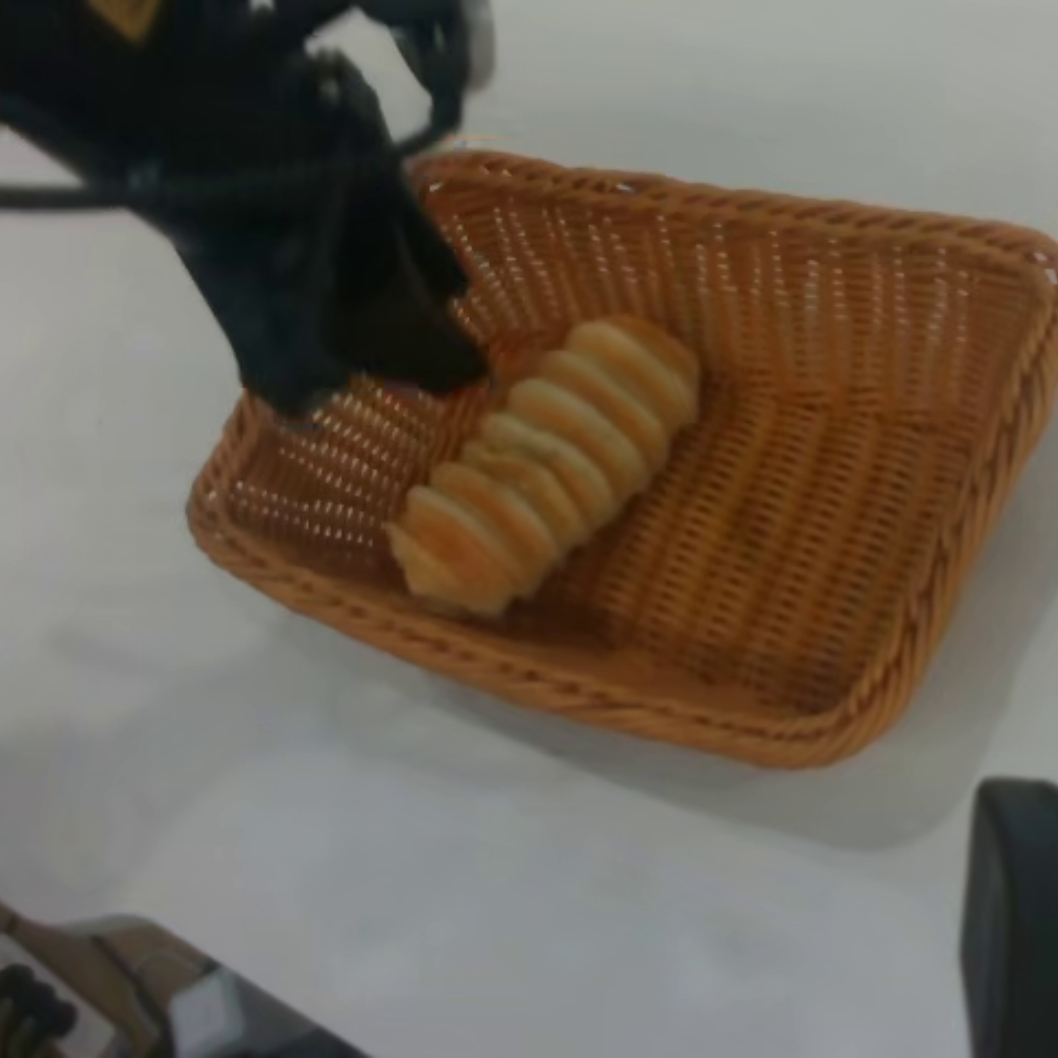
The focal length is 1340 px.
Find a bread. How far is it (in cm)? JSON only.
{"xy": [549, 468], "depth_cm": 50.4}
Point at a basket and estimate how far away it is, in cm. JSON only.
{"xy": [757, 618], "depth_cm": 49.9}
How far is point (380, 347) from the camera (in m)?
0.436
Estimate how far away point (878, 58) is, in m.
0.631
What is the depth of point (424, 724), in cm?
53.9
